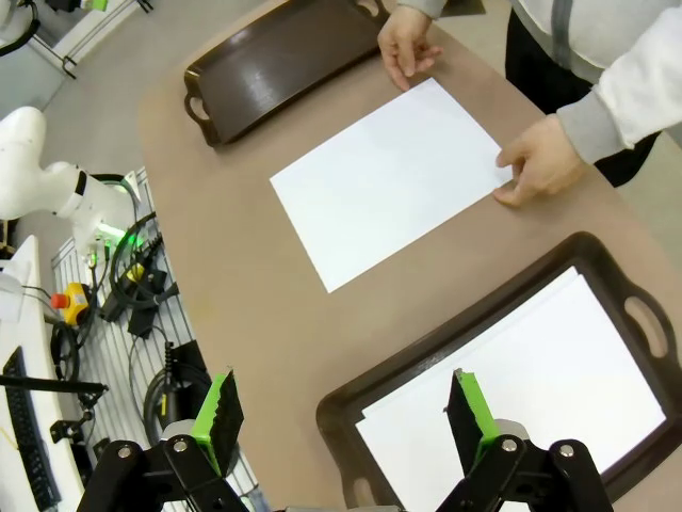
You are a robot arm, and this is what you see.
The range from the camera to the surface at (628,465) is 31 cm.
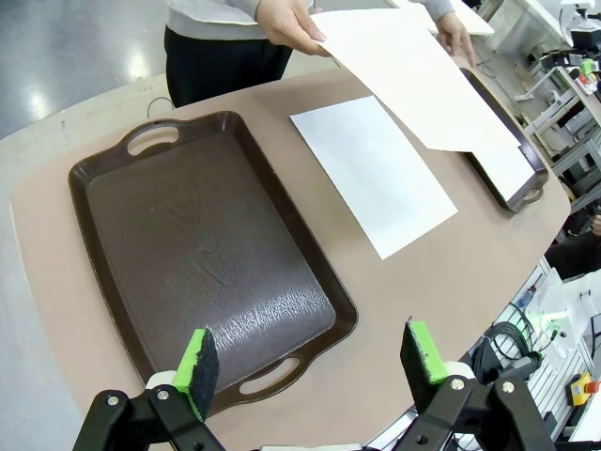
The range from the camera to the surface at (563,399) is 69 cm.
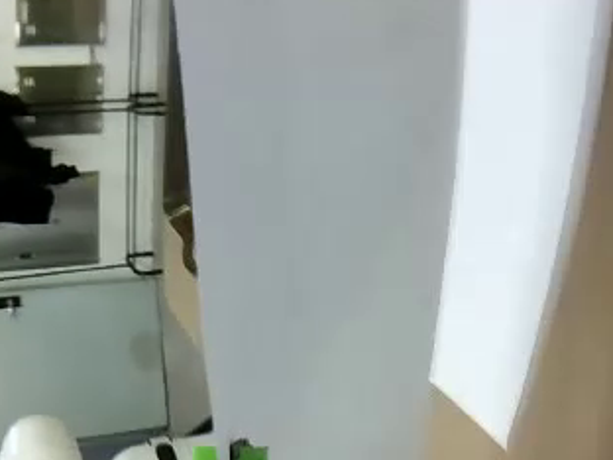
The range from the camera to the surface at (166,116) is 431 cm.
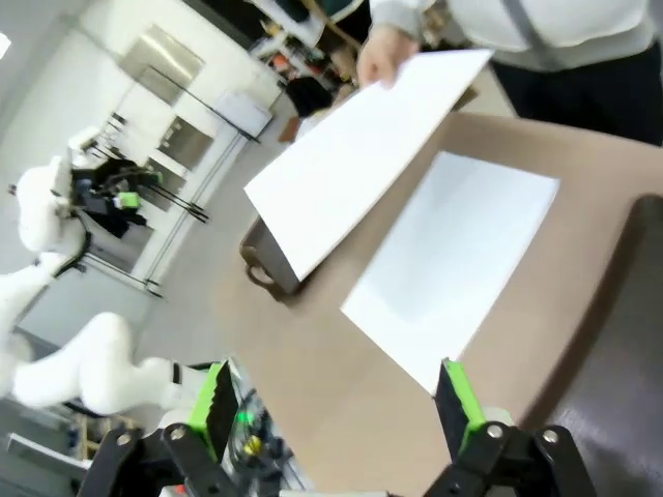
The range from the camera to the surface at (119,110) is 334 cm.
